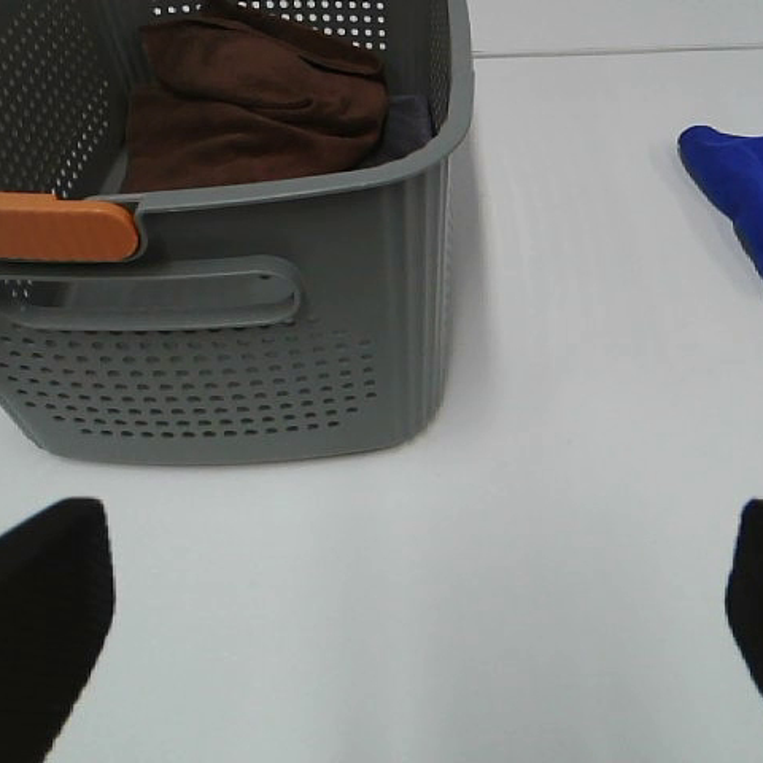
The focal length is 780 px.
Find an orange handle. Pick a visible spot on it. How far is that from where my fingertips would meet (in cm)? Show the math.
Where the fingertips would meet: at (424, 552), depth: about 12.1 cm
Orange handle: at (23, 223), depth: about 26.7 cm
Ahead = object depth - fingertip depth = 26.7 - 12.1 = 14.6 cm
Right of the fingertips: about -13.5 cm
Down from the fingertips: about -7.3 cm
Total distance = sqrt(ahead^2 + right^2 + down^2) = sqrt(14.6^2 + (-13.5)^2 + (-7.3)^2) = 21.2 cm
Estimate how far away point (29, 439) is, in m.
0.405
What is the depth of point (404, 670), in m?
0.346
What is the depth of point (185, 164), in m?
0.548
